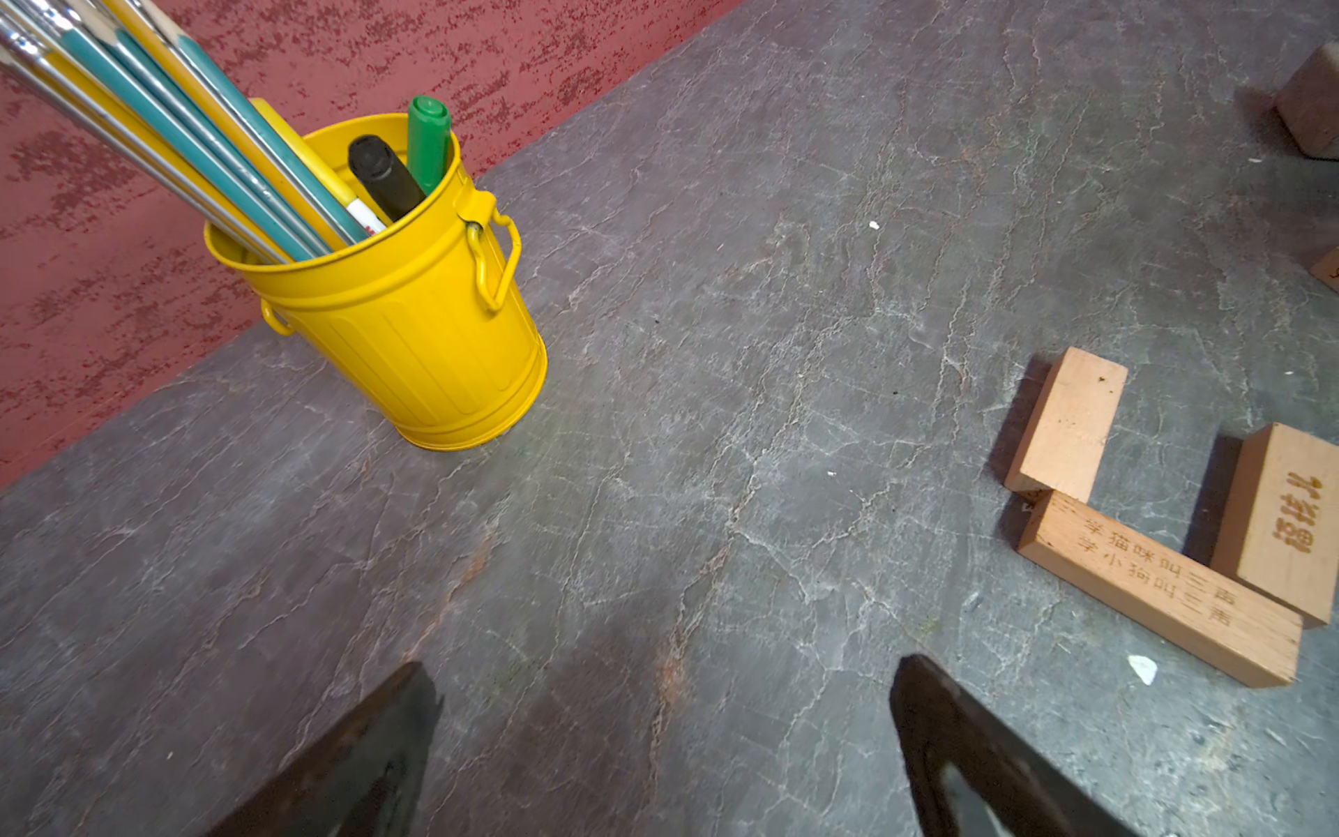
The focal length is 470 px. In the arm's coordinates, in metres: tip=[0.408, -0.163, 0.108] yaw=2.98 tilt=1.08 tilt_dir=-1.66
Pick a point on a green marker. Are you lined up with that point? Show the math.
Green marker: pixel (429, 117)
Spot straight below the gripper: (699, 717)
Offset right in the image ≈ -0.084 m
Offset up in the image ≈ 0.171 m
Image right, in the arm's axes = (cos(yaw), sin(yaw)) = (cos(2.98), sin(2.98)) = (-0.987, 0.161)
Image up, in the arm's axes = (-sin(yaw), cos(yaw)) = (-0.161, -0.987)
Move = offset right * image right + offset up * image up = -0.084 * (-0.987, 0.161) + 0.171 * (-0.161, -0.987) = (0.055, -0.182) m
Goal = tip + move = (0.408, -0.163) + (0.055, -0.182) = (0.463, -0.345) m
Distance to move = sqrt(0.055^2 + (-0.182)^2) = 0.190 m
Lined up (within 0.02 m)? 0.190 >= 0.02, so no
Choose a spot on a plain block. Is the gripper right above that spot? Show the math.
Plain block: pixel (1062, 446)
Spot straight below the gripper: (699, 717)
Offset right in the image ≈ 0.158 m
Offset up in the image ≈ 0.090 m
Image right, in the arm's axes = (cos(yaw), sin(yaw)) = (cos(2.98), sin(2.98)) = (-0.987, 0.161)
Image up, in the arm's axes = (-sin(yaw), cos(yaw)) = (-0.161, -0.987)
Move = offset right * image right + offset up * image up = 0.158 * (-0.987, 0.161) + 0.090 * (-0.161, -0.987) = (-0.170, -0.063) m
Goal = tip + move = (0.408, -0.163) + (-0.170, -0.063) = (0.238, -0.226) m
Distance to move = sqrt((-0.170)^2 + (-0.063)^2) = 0.181 m
Lined up (within 0.02 m)? 0.181 >= 0.02, so no
